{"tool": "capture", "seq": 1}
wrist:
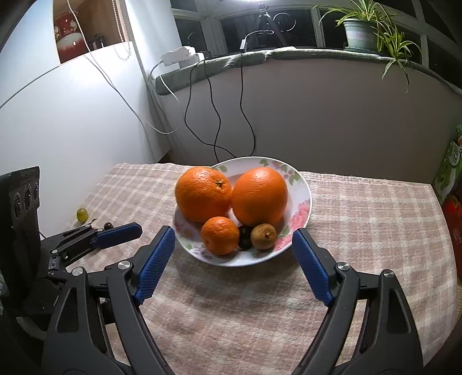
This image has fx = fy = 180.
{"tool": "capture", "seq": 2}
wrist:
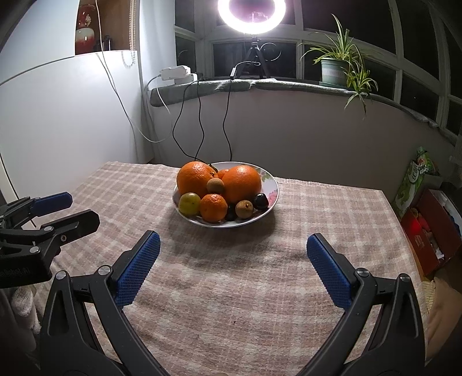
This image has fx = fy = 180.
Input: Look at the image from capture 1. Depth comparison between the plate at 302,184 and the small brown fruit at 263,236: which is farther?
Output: The plate
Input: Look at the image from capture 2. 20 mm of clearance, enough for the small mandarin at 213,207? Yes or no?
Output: No
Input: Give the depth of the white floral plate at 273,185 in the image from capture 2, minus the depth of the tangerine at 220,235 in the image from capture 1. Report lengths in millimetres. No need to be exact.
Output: 138 mm
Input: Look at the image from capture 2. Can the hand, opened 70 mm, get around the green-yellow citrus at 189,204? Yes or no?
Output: Yes
